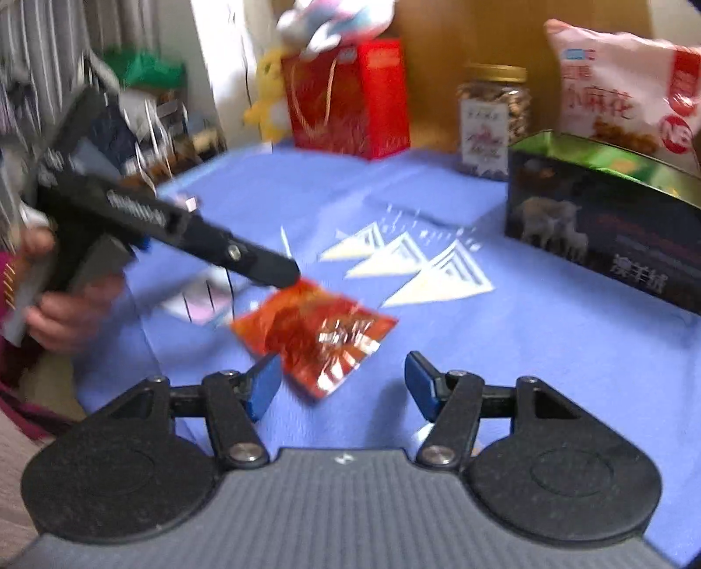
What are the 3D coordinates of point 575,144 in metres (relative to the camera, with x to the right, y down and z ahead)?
(0.241, -0.139, 0.251)

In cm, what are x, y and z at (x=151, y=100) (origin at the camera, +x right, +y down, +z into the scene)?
(-55.8, -52.1, 71.7)

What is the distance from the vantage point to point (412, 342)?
18.8 cm

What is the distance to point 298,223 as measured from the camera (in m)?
0.33

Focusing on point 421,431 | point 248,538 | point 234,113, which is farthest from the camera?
point 234,113

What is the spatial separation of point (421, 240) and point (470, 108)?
21.7cm

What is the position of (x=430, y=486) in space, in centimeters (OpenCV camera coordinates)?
(1.5, 3.6, 4.7)

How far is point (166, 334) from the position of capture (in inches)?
8.89

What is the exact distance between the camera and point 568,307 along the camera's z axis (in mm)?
177

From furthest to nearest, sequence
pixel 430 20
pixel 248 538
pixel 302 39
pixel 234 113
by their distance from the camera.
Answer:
pixel 234 113 → pixel 302 39 → pixel 430 20 → pixel 248 538

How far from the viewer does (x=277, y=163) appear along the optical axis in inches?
20.41

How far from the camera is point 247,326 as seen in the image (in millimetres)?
215

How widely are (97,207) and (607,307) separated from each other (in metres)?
0.31

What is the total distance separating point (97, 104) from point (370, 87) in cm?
37.9

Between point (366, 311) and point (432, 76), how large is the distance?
1.481 feet

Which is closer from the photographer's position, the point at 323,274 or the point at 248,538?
the point at 248,538

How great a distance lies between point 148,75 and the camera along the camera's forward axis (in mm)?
651

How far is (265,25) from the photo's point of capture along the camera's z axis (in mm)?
613

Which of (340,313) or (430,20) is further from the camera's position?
(430,20)

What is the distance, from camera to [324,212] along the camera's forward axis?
32.6 cm

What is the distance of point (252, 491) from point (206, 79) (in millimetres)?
914

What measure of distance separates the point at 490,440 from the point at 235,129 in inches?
34.94

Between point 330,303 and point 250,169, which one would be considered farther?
point 250,169
